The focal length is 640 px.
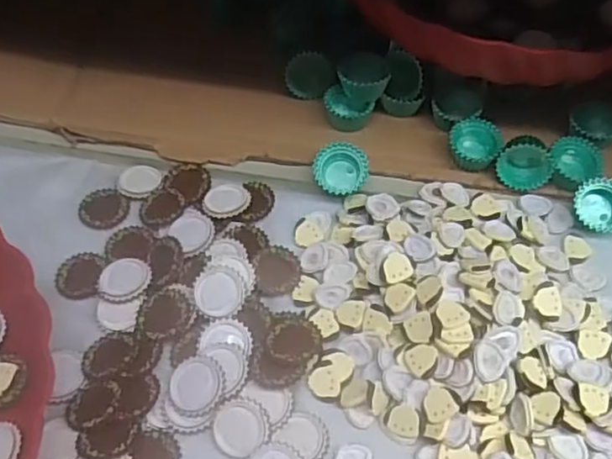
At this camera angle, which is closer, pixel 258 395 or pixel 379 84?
pixel 258 395

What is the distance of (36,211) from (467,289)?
9.95 inches

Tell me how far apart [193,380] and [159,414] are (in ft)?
0.08

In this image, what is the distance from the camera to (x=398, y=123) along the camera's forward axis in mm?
415

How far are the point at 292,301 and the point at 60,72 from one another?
23.5 cm

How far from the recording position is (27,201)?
0.39 m

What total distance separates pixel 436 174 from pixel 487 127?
43mm

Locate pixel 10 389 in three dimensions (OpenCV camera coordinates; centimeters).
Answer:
(-14.4, 7.8, 32.3)

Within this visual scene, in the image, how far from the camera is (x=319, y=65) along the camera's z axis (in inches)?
16.47

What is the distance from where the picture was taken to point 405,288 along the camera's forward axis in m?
0.34

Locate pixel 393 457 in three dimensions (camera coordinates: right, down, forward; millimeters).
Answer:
(42, 109, 305)

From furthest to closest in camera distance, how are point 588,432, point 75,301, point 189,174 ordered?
1. point 189,174
2. point 75,301
3. point 588,432

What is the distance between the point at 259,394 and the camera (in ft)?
1.03

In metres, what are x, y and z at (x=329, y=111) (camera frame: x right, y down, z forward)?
(0.015, -0.075, 0.411)

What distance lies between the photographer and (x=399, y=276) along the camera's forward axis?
33.8 centimetres

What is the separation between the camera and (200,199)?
0.39 m

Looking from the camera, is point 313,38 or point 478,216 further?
point 313,38

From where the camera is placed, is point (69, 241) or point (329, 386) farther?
point (69, 241)

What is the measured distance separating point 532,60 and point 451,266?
0.12m

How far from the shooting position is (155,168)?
1.321 ft

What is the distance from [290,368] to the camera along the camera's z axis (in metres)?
0.32

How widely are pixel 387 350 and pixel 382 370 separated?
0.040 ft

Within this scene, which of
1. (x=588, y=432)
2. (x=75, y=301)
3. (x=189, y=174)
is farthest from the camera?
(x=189, y=174)
